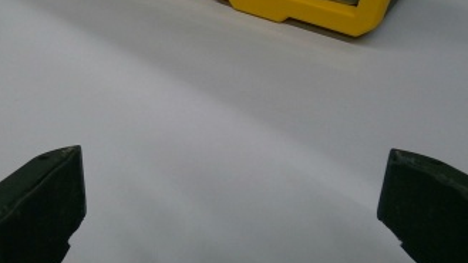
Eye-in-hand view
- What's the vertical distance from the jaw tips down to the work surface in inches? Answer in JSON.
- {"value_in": 2.1}
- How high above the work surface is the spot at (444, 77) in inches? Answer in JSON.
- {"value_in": 0.0}
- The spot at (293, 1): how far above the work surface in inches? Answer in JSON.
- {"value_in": 0.8}
